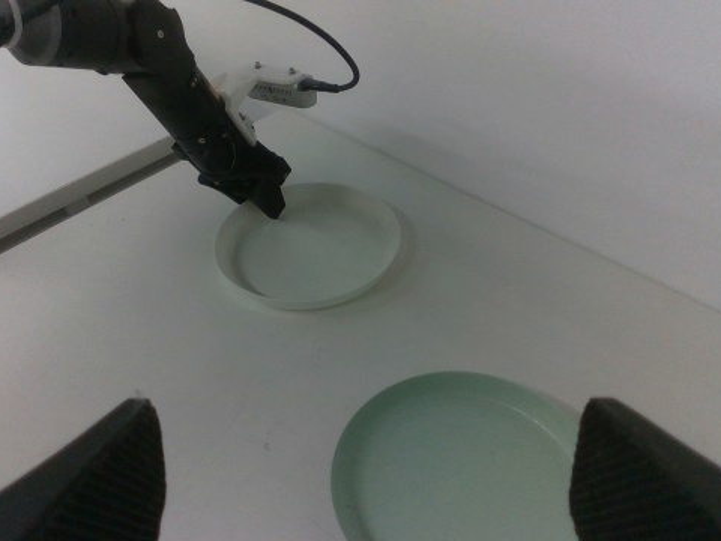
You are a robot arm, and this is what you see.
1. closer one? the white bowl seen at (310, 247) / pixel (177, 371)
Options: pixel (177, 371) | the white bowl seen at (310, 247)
pixel (177, 371)
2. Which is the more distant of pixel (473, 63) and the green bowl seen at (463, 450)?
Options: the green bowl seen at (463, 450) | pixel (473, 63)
pixel (473, 63)
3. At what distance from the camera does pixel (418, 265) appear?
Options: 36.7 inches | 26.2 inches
26.2 inches
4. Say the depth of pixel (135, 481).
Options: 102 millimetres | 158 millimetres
102 millimetres
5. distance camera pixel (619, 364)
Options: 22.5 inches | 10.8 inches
22.5 inches
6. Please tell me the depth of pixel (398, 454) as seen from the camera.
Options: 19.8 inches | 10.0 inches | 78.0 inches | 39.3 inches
19.8 inches
